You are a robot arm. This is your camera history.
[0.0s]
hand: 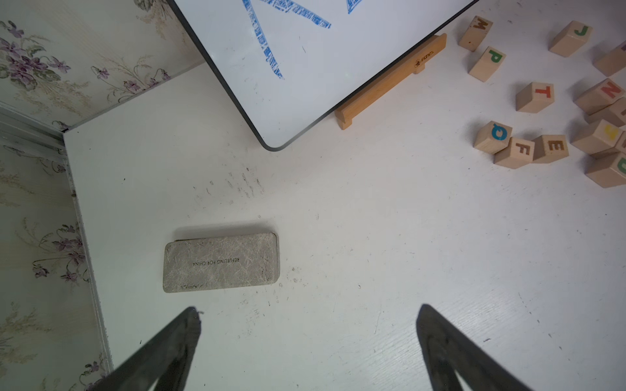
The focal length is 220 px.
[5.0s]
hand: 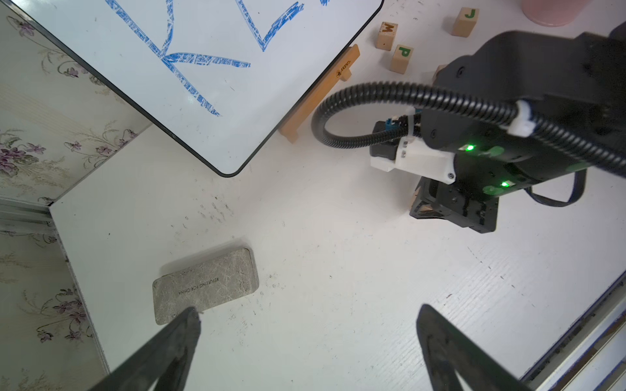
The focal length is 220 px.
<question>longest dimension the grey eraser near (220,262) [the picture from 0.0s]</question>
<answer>Roughly 166 mm</answer>
